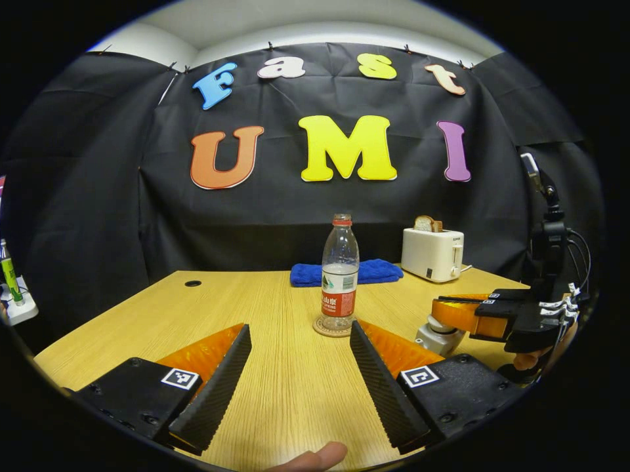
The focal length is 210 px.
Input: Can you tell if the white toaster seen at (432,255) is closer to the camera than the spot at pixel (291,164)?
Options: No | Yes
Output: Yes
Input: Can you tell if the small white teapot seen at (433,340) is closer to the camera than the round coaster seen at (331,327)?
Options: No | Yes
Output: Yes
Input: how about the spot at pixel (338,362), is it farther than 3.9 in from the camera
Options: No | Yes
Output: Yes
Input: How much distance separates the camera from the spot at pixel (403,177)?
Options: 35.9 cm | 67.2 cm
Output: 67.2 cm
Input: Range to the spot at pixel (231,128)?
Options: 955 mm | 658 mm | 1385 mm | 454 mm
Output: 658 mm
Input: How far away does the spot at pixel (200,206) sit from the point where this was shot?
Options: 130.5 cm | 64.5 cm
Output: 64.5 cm
